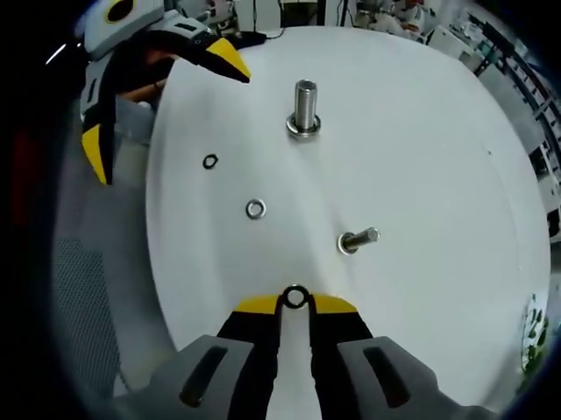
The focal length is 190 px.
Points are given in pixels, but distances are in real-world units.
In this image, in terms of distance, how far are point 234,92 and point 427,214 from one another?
295 mm

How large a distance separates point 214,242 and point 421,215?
21.4 cm

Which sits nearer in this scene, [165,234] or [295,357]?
[295,357]

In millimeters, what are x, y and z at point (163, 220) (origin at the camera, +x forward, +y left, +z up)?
(174, 138, -7)

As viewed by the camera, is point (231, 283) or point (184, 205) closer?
point (231, 283)

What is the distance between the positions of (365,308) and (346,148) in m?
0.163

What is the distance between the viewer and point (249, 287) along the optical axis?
15.4cm

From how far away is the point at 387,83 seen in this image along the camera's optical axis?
22.0cm

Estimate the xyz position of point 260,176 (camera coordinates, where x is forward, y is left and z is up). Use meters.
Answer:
(0.180, 0.026, 0.037)

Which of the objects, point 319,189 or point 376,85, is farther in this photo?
point 376,85

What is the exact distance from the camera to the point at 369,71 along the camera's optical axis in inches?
9.02

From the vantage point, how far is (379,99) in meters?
0.207

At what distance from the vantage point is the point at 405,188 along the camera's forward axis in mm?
171

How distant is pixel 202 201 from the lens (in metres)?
0.176

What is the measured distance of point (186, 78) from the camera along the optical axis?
0.810 feet

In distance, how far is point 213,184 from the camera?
18.0cm

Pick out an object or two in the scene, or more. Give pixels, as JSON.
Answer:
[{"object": "small washer", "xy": [294, 297]}]

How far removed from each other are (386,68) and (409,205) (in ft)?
0.930
